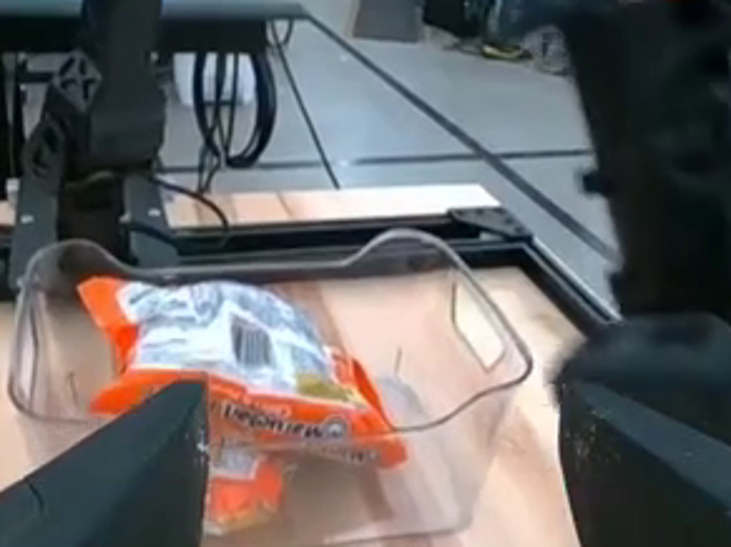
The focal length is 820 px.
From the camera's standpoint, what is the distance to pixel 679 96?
0.970 feet

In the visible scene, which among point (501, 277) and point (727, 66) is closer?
point (727, 66)

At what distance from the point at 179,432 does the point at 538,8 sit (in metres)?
0.276

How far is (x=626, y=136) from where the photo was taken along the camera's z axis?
30.9 centimetres

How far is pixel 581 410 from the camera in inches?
4.03

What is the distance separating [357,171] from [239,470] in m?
3.027

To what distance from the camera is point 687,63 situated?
292mm

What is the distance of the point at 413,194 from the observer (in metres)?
0.865

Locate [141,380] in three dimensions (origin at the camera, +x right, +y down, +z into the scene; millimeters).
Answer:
(-106, 51, 382)

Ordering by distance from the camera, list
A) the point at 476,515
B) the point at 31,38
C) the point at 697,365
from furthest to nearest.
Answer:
the point at 31,38 → the point at 476,515 → the point at 697,365

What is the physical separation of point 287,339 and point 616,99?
21.3 cm

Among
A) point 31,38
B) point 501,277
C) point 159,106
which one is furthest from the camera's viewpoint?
point 31,38

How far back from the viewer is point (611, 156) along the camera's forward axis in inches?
12.51

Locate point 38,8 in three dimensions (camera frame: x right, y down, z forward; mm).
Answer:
(-363, -295, 889)

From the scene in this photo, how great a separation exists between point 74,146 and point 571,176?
10.743 ft

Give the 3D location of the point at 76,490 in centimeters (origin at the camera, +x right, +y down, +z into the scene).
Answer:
(-2.6, 1.9, 7.1)

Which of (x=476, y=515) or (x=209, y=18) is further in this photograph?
(x=209, y=18)

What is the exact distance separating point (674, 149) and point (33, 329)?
329 mm

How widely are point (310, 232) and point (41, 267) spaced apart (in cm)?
30.0

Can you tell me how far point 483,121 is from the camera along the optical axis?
417.7 centimetres

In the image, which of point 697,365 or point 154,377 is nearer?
point 697,365

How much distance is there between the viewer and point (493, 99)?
4551 mm

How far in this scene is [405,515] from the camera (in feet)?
1.474
